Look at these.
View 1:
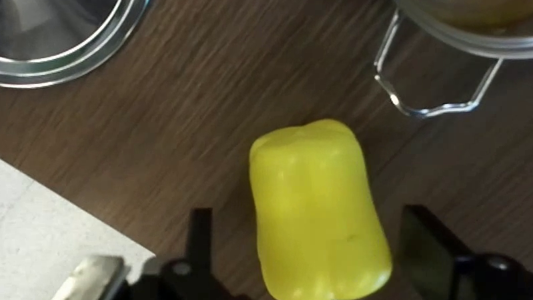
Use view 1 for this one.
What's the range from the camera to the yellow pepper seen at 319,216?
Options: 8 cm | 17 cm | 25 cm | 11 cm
17 cm
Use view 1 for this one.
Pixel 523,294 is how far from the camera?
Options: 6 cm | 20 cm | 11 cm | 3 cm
11 cm
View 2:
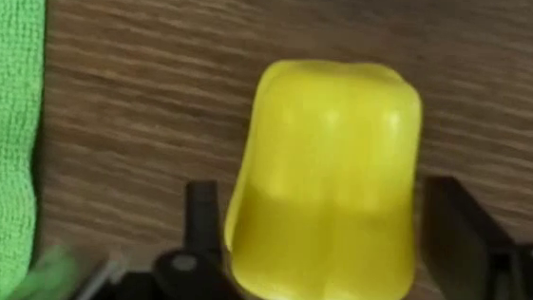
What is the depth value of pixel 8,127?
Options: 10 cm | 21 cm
21 cm
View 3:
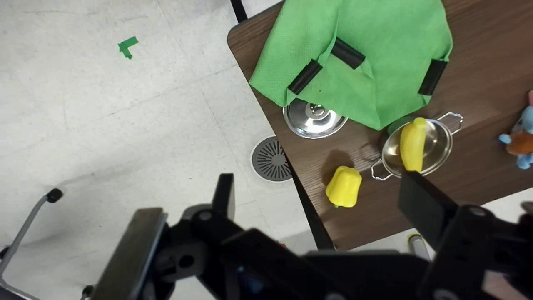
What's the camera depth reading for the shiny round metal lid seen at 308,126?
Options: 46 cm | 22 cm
46 cm
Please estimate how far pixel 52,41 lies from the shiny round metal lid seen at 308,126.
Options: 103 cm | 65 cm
103 cm
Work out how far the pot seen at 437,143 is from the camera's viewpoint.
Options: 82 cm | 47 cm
47 cm
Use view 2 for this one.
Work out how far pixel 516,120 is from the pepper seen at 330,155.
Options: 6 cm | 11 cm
6 cm
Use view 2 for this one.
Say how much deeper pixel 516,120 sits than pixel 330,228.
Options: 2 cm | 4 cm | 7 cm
4 cm
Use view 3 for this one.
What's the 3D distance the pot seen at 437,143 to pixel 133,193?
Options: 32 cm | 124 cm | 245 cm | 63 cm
124 cm
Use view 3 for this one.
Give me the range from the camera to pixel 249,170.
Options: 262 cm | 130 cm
130 cm
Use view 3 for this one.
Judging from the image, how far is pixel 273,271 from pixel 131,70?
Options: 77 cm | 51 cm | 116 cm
116 cm
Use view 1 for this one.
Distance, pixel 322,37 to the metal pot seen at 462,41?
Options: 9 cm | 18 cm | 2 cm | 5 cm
5 cm
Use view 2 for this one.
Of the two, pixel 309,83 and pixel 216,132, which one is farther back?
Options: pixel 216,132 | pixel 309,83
pixel 216,132
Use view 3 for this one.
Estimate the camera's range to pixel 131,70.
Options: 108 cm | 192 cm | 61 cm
108 cm
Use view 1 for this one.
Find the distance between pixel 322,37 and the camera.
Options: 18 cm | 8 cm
18 cm
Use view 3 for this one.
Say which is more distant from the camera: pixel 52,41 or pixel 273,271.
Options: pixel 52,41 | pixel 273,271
pixel 52,41
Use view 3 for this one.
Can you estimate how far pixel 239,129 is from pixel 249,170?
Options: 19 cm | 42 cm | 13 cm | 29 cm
19 cm
